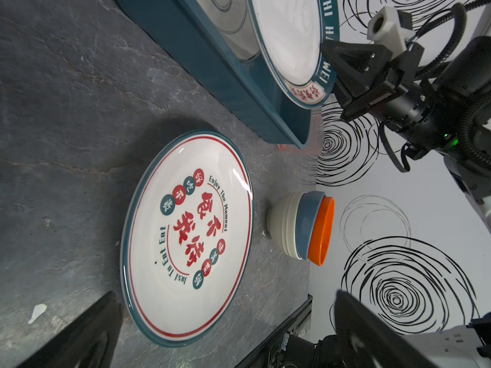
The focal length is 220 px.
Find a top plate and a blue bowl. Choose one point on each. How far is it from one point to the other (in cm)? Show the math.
Top plate: at (188, 227), depth ≈ 23.5 cm
Blue bowl: at (312, 198), depth ≈ 36.6 cm
Difference across the image ≈ 18.4 cm
Depth difference = 36.6 - 23.5 = 13.1 cm
Total distance = sqrt(difference across the image^2 + depth difference^2) = sqrt(18.4^2 + 13.1^2) = 22.6 cm
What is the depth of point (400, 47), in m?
0.302
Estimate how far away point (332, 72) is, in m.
0.291
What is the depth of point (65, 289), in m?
0.144
